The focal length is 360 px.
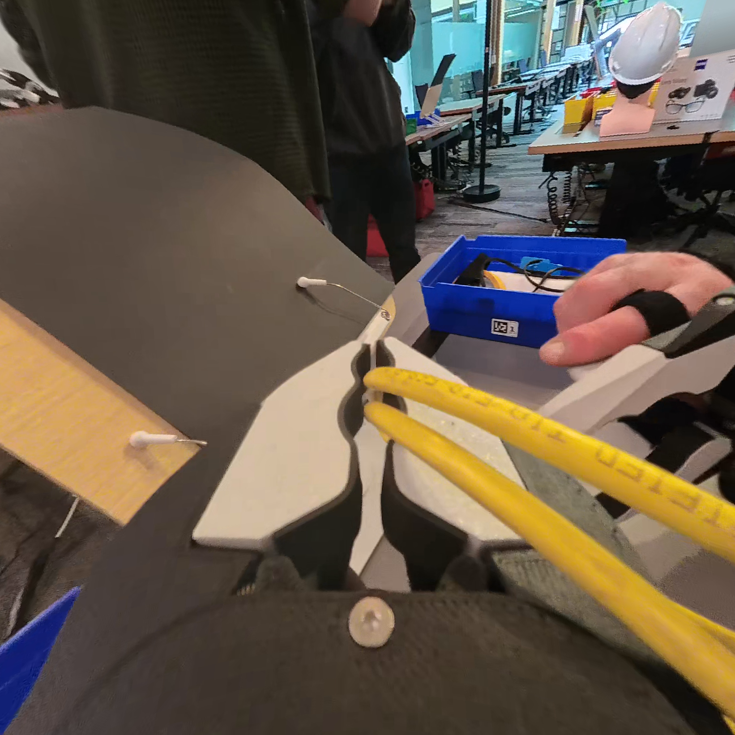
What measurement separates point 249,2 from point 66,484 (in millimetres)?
561

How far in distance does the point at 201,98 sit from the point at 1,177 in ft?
0.86

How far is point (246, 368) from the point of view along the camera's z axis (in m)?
0.28

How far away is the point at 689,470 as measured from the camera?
0.605ft

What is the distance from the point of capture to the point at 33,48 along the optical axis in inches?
18.61

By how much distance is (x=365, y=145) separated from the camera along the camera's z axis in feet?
4.18

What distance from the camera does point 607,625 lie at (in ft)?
0.17

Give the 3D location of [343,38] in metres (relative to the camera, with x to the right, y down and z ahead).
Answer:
(-0.069, -0.986, 1.102)

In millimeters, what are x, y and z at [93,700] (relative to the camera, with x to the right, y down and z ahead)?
(-32, 39, 42)

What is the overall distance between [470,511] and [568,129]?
90.33 inches

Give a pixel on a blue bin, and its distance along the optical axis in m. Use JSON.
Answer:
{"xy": [493, 309], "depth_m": 0.562}

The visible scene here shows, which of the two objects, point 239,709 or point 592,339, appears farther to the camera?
point 592,339

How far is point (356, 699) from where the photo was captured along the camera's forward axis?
4.2cm

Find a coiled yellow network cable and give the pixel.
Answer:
[549,444]

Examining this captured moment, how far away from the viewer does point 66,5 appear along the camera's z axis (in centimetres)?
41.3

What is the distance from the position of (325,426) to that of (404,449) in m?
0.02

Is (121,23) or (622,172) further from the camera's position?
(622,172)

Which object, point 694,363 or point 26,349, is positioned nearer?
point 694,363

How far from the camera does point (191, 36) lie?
0.43 metres
